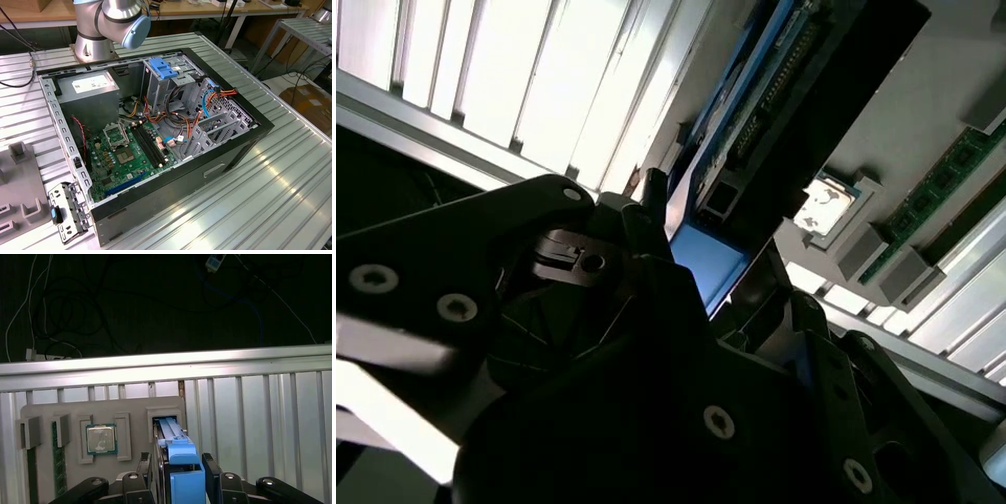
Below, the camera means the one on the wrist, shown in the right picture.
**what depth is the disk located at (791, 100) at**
9.8 cm

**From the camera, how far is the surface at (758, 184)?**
10.8 cm

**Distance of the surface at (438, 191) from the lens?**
120.0 cm

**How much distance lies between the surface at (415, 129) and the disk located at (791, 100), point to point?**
26.5 cm

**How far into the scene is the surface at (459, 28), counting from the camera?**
23.7 cm

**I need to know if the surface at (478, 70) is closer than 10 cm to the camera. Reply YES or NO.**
NO

